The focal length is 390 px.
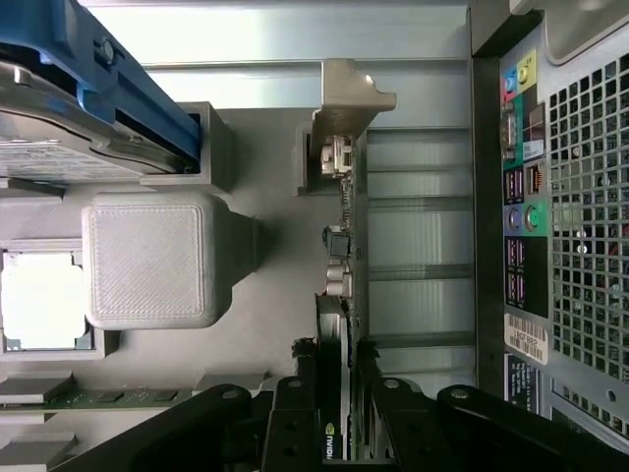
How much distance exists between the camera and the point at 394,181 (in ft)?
0.73

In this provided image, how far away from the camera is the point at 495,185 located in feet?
0.68

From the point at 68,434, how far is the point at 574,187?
0.934 feet

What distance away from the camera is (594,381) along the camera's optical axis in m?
0.15

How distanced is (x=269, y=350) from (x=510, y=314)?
13.2 centimetres

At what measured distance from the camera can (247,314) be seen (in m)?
0.22

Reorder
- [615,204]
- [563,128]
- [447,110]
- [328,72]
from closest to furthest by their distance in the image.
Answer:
[328,72], [615,204], [563,128], [447,110]

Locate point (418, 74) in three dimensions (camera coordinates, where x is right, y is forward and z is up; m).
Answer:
(0.060, 0.221, 0.095)

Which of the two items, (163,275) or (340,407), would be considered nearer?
(163,275)

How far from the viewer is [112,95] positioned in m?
0.10

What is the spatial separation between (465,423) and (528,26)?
0.576 ft

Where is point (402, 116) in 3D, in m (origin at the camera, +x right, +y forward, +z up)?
(0.051, 0.222, 0.071)

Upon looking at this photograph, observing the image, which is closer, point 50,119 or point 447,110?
point 50,119

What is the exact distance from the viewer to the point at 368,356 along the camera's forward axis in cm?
13.6

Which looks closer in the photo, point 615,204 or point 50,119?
point 50,119

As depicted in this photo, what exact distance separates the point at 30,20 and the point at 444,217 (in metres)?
0.20

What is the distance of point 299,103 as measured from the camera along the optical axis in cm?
22.2

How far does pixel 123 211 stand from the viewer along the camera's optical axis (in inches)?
3.04

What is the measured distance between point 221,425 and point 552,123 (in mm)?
173

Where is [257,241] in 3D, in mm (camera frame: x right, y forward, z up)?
(-31, 217, 0)

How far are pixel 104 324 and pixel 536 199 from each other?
0.591ft

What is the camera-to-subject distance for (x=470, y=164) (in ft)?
0.72

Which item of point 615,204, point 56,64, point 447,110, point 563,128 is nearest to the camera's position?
point 56,64
